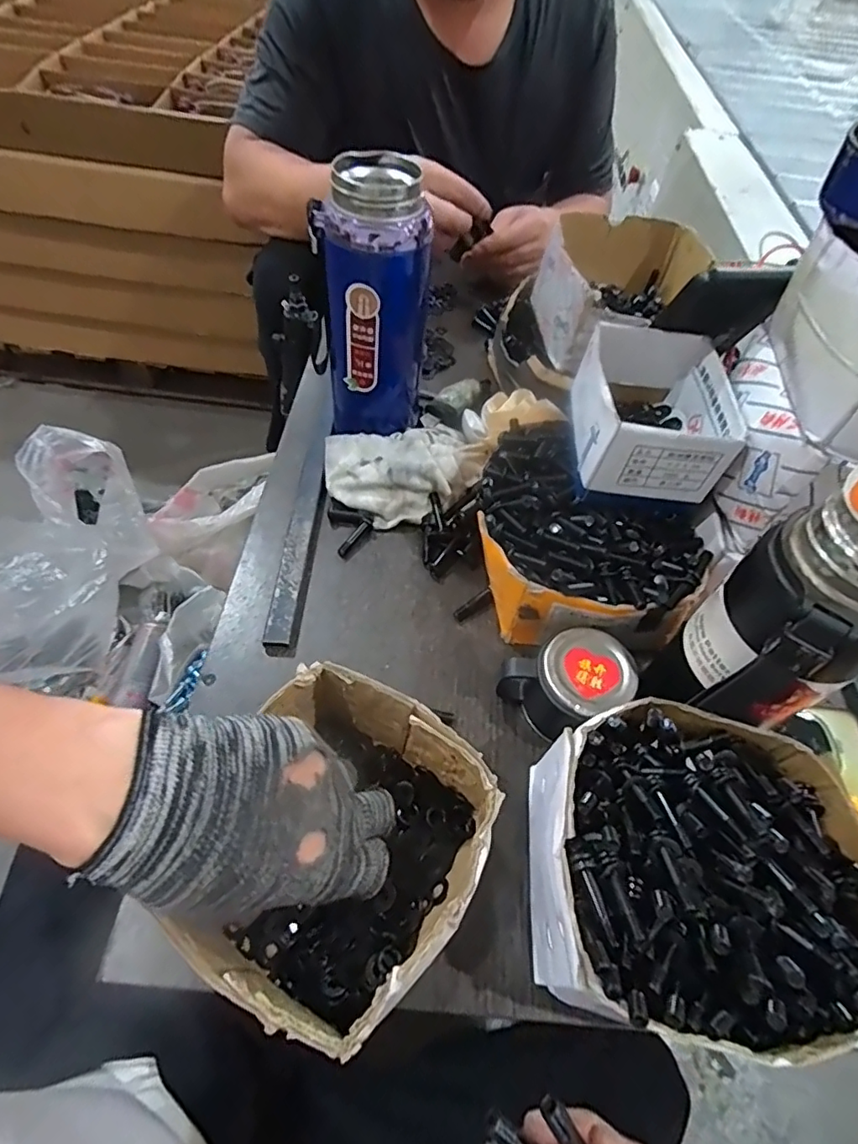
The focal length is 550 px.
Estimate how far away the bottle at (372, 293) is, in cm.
43.6
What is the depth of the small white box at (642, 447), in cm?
39.0
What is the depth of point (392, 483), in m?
0.464
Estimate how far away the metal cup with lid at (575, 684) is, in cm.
36.4
